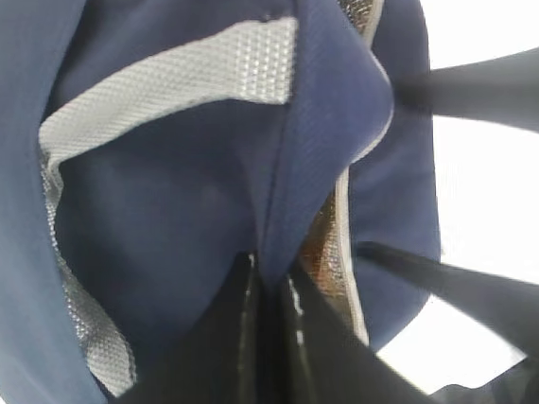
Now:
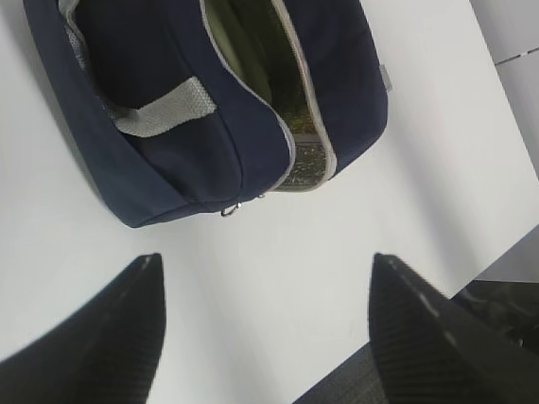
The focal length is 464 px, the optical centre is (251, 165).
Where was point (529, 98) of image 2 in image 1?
out of view
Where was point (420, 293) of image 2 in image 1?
on the gripper
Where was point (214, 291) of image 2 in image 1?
hidden
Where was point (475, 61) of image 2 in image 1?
out of view
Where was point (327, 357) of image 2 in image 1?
hidden
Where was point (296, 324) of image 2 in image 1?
hidden
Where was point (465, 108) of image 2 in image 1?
out of view
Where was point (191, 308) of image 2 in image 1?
hidden
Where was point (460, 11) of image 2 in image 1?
out of view
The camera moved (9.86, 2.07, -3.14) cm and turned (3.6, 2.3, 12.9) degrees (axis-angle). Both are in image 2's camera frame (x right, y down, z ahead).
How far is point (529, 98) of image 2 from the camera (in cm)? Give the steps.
Same point in image 1: out of view, so can't triangulate
Depth ≈ 73.0 cm
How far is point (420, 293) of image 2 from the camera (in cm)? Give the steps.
Same point in image 1: it moves with the camera, so can't triangulate
Depth ≈ 9.5 cm
